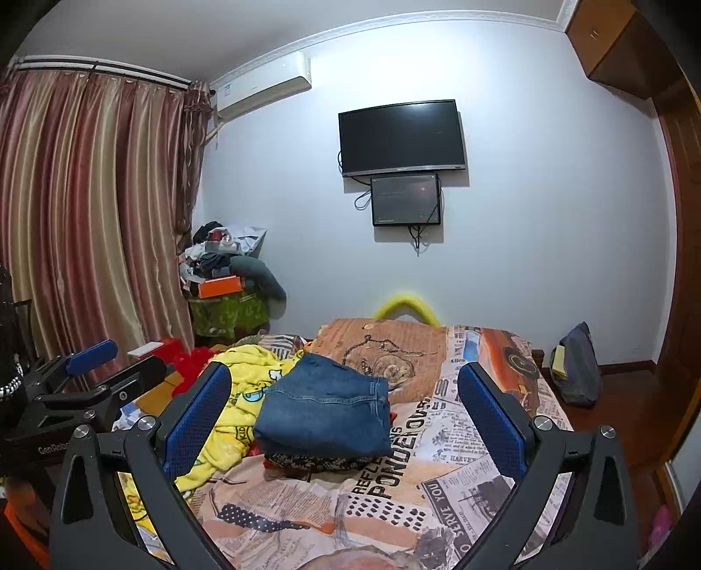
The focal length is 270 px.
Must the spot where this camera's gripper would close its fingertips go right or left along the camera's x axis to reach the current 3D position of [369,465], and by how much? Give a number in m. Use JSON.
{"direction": "right", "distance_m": 0.048}

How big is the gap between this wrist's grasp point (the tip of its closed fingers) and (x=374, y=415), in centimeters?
38.3

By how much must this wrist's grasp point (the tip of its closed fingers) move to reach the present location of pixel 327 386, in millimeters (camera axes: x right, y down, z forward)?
(-31, 165, 414)

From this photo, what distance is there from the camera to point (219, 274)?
5.155 ft

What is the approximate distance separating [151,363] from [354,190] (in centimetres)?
163.0

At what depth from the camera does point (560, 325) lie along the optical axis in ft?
4.162

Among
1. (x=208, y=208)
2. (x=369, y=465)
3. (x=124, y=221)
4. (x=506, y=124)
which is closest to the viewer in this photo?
(x=369, y=465)

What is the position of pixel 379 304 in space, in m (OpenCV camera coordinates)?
(0.238, 0.095, 1.708)

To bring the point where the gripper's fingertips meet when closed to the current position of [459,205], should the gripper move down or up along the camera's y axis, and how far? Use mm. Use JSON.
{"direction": "up", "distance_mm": 516}

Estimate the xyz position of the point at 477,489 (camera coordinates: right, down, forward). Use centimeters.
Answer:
(22.0, 32.3, 30.7)

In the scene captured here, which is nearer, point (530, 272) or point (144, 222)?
point (530, 272)

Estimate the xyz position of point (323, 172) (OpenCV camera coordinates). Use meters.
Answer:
(-0.120, -0.763, 1.653)

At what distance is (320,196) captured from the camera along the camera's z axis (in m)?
1.698

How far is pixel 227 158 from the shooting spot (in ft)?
6.303

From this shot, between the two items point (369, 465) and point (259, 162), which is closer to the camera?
point (369, 465)

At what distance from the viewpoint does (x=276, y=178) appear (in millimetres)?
1789

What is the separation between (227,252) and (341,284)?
81.5 centimetres

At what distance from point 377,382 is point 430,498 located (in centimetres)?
27.4

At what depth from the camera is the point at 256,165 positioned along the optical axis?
1832 millimetres

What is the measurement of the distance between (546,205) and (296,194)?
1.604m

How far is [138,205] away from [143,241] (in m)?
0.261

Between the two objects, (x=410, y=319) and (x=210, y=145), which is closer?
(x=410, y=319)

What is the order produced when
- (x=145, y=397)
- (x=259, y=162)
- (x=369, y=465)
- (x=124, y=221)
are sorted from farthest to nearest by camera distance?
(x=259, y=162), (x=124, y=221), (x=145, y=397), (x=369, y=465)

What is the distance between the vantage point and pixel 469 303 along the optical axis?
1483 millimetres

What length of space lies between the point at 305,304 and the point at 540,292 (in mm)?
1568

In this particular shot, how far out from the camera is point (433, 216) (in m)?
1.390

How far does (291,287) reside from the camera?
1.930 m
